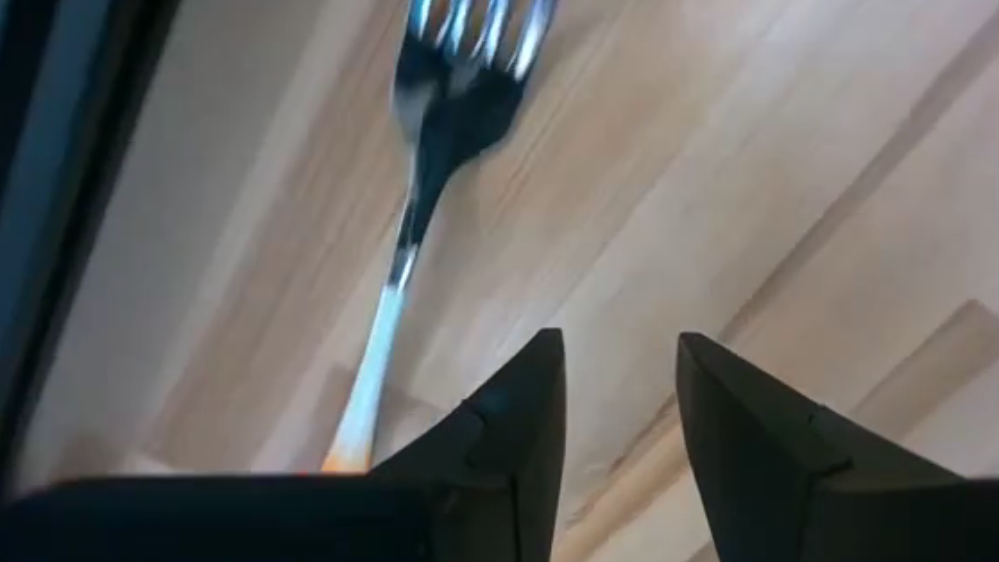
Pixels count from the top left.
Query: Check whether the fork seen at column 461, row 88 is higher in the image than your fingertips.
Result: yes
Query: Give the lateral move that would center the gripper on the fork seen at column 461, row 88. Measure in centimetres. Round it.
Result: 3 centimetres left
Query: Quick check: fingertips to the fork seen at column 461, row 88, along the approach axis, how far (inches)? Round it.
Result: 1 inch
